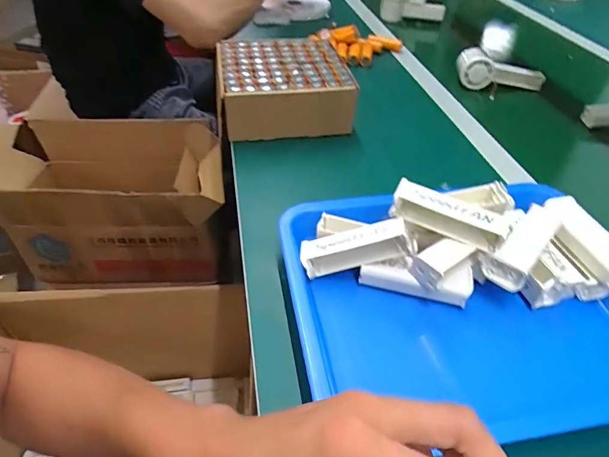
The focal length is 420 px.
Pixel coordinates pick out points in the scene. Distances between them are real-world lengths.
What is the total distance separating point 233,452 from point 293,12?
1.22m

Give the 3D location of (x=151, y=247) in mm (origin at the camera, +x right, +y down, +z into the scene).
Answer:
(-306, 39, 828)

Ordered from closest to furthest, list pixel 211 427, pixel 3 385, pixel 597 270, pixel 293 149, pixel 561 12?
pixel 211 427
pixel 3 385
pixel 597 270
pixel 293 149
pixel 561 12

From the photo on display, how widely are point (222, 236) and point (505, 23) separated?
2186 millimetres

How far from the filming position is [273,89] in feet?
1.83

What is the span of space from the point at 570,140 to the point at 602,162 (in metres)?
0.10

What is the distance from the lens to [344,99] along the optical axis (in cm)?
59.8

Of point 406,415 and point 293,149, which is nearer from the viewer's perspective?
point 406,415

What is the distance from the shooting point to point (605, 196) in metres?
0.80

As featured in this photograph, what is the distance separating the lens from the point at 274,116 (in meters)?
0.60

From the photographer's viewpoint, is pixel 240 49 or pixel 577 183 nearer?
pixel 240 49

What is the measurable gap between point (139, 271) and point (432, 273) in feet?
2.27

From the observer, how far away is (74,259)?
2.806 feet

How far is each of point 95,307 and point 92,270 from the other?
116mm

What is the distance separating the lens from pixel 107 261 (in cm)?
85.0

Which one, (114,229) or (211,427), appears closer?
(211,427)

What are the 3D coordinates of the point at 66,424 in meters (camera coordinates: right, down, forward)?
(-0.163, 0.134, 0.284)

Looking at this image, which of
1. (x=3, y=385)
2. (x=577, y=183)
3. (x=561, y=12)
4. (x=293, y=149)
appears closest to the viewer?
(x=3, y=385)

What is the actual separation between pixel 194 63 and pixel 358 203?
1186mm

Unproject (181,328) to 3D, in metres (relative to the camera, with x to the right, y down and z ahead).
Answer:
(-0.238, 0.194, 0.805)

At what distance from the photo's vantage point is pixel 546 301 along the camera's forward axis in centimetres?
39.1

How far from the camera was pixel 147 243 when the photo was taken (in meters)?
0.82

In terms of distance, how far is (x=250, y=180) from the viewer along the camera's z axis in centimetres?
62.7
